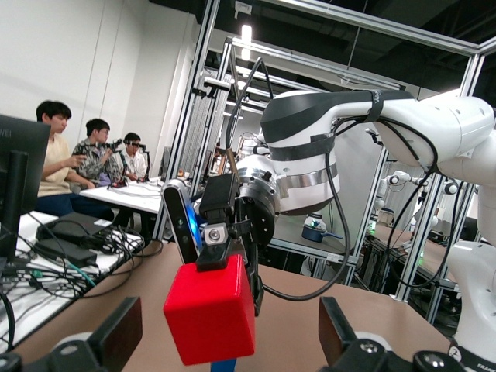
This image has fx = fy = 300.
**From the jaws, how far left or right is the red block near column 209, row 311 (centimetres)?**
left by 2.5 cm

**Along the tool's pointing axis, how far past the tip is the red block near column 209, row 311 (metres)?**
0.088 m

